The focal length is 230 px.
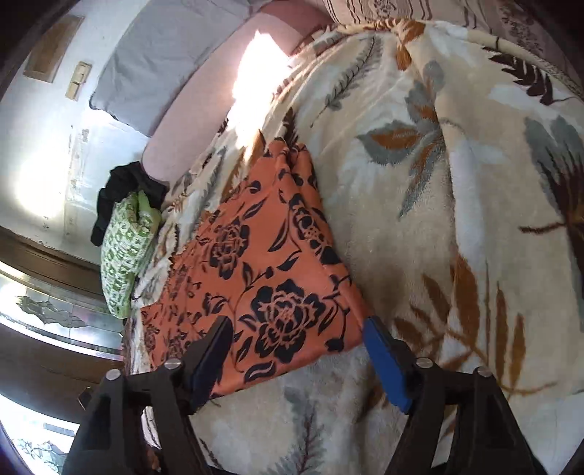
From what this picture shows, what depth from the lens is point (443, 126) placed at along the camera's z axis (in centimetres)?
12.1

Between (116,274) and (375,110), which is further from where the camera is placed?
(116,274)

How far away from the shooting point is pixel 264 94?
42.4 centimetres

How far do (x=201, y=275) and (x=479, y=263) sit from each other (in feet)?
0.977

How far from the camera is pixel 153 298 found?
0.544 meters

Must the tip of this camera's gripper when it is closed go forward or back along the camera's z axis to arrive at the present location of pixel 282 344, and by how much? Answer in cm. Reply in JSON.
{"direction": "forward", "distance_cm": 3.8}

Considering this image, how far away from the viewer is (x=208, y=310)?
0.247 meters

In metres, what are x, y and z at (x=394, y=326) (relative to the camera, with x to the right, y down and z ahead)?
(0.066, 0.047, 0.135)

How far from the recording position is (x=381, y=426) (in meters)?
0.113

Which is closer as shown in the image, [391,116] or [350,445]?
[350,445]

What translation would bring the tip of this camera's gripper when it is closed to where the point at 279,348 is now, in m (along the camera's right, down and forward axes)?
(-0.014, 0.036, 0.039)

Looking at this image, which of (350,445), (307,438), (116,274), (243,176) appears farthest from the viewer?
(116,274)

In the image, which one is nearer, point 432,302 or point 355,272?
point 432,302

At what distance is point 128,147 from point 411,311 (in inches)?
43.98

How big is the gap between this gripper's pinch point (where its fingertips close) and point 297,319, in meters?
0.037

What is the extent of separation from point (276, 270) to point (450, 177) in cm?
16.2

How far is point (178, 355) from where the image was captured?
287 mm

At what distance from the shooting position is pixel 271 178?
241 mm

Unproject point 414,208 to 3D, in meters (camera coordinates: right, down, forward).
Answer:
(0.087, -0.036, 0.146)

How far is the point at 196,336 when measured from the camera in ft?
0.837

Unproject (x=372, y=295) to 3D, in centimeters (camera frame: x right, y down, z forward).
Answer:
(5.4, 2.7, 15.2)

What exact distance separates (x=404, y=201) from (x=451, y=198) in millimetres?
38

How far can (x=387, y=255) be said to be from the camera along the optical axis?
0.152 m

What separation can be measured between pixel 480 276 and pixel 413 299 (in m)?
0.049

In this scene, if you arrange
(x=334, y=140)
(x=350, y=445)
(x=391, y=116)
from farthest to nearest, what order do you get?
(x=334, y=140) > (x=391, y=116) > (x=350, y=445)

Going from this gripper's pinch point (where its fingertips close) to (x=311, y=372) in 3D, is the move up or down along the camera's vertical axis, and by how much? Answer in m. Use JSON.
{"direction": "down", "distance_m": 0.059}

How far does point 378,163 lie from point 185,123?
1.951ft
